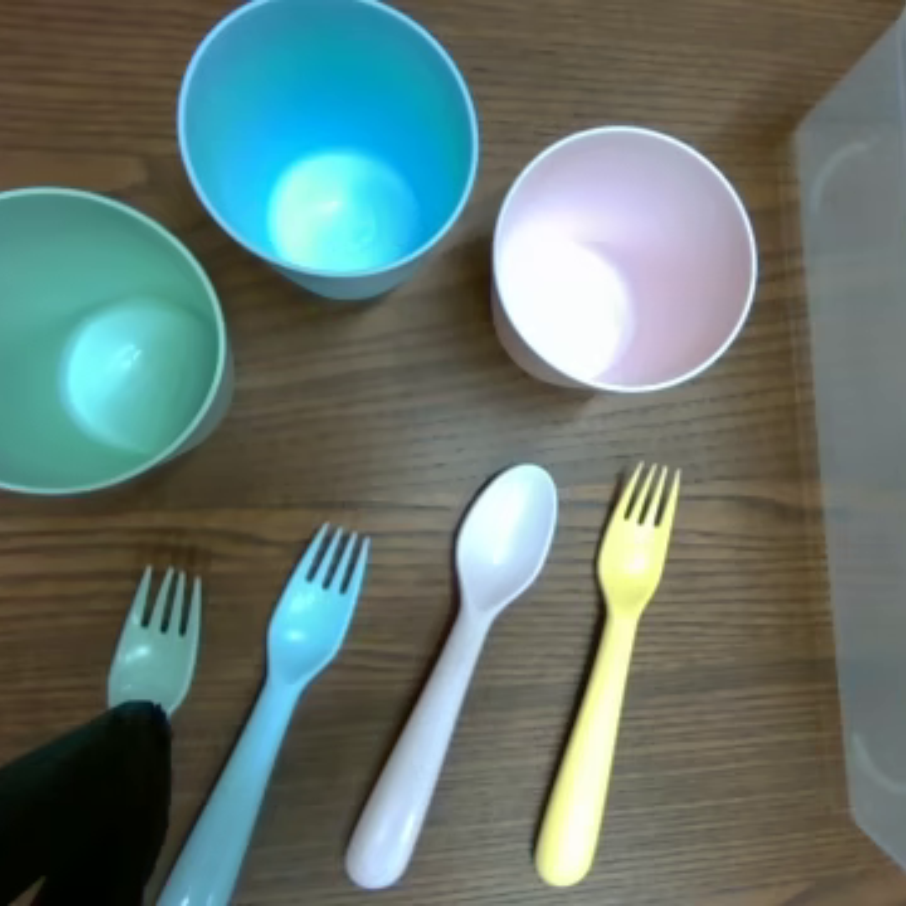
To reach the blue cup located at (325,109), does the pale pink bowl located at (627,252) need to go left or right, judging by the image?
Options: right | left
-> left
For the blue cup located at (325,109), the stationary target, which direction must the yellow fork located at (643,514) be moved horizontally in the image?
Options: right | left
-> left
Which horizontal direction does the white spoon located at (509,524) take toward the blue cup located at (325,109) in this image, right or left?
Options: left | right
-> left
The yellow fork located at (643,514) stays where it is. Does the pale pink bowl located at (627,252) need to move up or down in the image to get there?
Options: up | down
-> down
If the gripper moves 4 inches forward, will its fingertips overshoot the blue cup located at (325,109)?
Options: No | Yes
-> No
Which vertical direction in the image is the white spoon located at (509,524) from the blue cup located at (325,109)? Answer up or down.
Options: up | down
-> down
